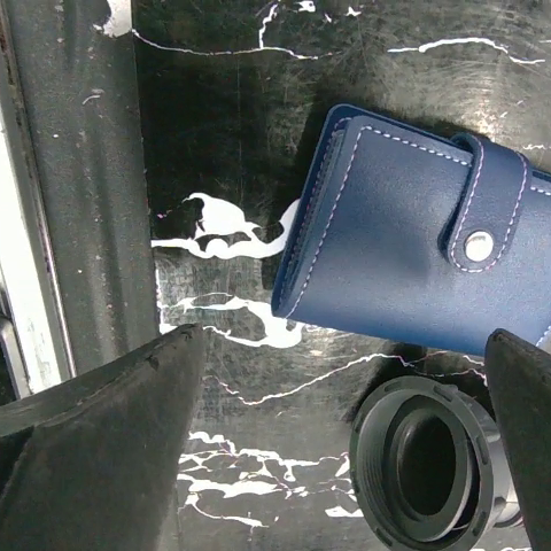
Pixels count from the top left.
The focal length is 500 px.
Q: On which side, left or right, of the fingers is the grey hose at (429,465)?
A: right
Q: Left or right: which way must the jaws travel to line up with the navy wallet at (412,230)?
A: right
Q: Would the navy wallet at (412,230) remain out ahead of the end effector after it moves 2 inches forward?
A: No
